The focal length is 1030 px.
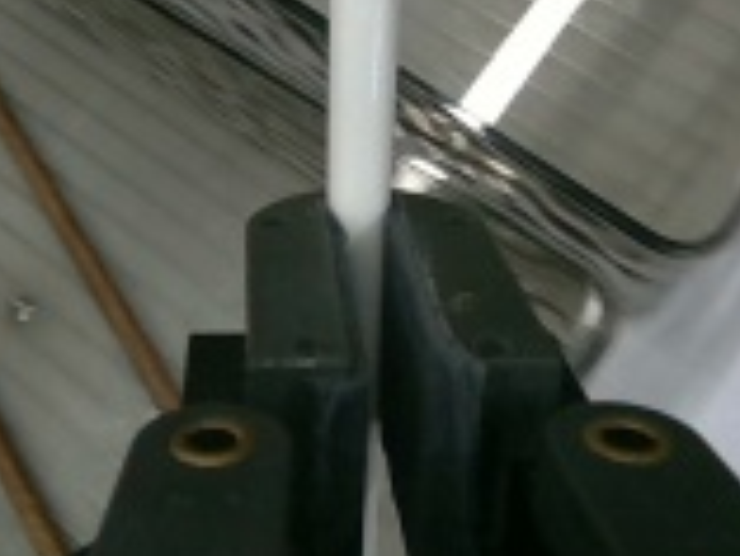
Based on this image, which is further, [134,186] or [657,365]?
[134,186]

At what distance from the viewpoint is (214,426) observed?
0.241 feet

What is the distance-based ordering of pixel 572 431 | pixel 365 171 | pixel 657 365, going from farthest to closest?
pixel 657 365
pixel 365 171
pixel 572 431

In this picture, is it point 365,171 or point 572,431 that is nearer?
point 572,431

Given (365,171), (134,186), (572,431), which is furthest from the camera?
(134,186)

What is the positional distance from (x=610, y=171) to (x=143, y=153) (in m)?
0.126

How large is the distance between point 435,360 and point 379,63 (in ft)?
0.098

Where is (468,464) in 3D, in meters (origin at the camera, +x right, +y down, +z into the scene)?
(0.007, 0.014, 0.079)

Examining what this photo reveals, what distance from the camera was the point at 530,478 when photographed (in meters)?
0.079

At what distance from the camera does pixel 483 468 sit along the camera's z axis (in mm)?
80

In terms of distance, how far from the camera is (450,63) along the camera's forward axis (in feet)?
0.917

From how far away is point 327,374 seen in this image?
3.06 inches

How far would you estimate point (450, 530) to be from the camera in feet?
0.267

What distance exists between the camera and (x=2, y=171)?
0.286m

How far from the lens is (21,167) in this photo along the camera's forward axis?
0.927 ft

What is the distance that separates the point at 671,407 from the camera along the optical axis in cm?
25.7

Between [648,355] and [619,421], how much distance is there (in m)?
0.191

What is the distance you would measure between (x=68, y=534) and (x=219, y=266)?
79 millimetres

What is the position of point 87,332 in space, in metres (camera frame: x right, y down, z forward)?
(-0.077, 0.015, 0.273)

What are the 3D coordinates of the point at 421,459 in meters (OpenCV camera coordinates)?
(0.004, 0.015, 0.085)

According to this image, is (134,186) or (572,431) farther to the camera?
(134,186)

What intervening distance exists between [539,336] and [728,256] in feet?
0.644
